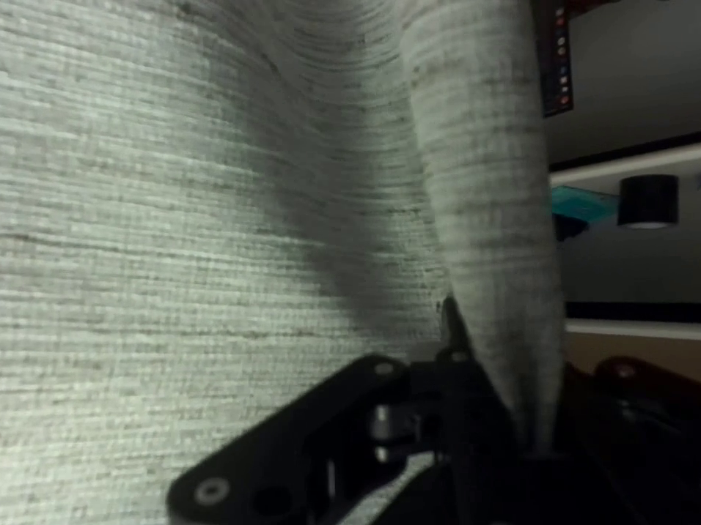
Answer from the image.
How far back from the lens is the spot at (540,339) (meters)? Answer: 0.127 m
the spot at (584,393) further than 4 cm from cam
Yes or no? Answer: yes
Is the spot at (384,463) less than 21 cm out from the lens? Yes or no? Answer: yes
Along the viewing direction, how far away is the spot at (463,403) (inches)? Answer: 4.0 in
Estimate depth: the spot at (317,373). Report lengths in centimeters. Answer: 18.6 cm
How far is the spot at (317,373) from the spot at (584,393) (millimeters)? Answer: 101 mm
